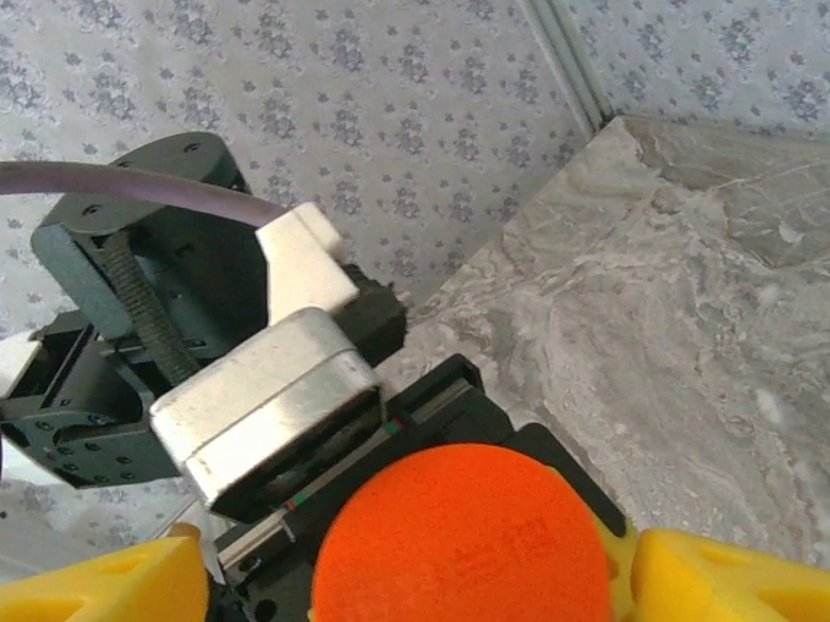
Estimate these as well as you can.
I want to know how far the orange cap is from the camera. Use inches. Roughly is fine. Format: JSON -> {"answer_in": 4}
